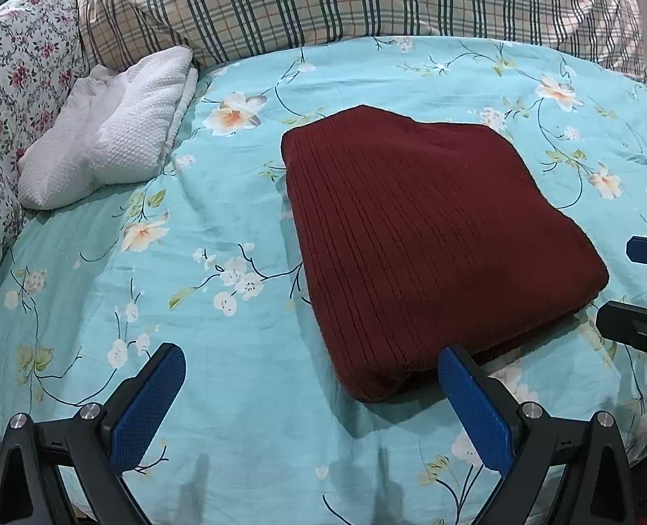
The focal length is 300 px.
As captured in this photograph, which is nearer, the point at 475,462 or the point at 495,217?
the point at 475,462

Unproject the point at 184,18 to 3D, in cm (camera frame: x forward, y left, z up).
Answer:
(39.3, 25.8, 46.4)

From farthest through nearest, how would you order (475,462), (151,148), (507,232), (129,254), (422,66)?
(422,66) > (151,148) > (129,254) > (507,232) > (475,462)

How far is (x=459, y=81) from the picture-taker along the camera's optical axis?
0.409 m

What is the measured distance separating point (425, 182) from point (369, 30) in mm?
451

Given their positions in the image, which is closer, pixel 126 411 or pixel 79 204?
pixel 126 411

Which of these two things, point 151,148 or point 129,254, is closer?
point 129,254

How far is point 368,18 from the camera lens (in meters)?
0.428

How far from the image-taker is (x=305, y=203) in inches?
8.64

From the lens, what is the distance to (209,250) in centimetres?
27.5

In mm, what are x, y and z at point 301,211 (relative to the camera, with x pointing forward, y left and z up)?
(219, 16, 37)

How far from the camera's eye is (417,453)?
155 millimetres

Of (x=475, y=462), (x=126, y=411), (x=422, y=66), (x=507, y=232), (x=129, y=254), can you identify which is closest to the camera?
(x=126, y=411)

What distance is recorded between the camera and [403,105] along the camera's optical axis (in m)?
0.391

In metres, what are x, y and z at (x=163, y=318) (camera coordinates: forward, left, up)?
(0.233, 0.137, -0.049)

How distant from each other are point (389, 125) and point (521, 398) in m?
0.260

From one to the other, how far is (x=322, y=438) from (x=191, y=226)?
0.240 m

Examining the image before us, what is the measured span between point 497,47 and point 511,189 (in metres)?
0.471

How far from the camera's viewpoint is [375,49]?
0.456 metres

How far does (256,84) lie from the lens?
44.4 centimetres

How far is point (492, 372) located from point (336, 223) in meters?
0.149

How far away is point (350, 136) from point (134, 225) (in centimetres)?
26.1

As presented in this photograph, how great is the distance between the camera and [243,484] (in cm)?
15.2
